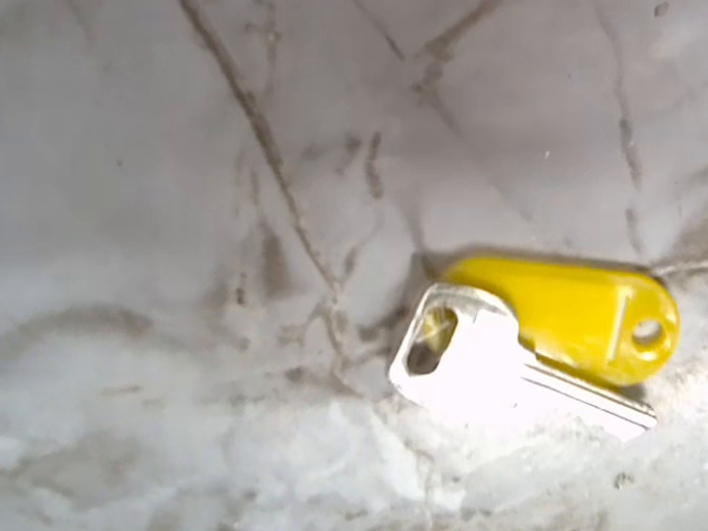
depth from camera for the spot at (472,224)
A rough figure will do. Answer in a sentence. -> I'd say 125 mm.
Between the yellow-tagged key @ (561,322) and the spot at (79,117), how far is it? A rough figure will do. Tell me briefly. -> ~89 mm
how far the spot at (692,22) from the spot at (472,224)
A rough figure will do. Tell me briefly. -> Just about 50 mm.
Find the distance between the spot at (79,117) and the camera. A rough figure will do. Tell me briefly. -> 129 mm or so.
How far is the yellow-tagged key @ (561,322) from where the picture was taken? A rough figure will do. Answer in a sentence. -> I'd say 127 mm.
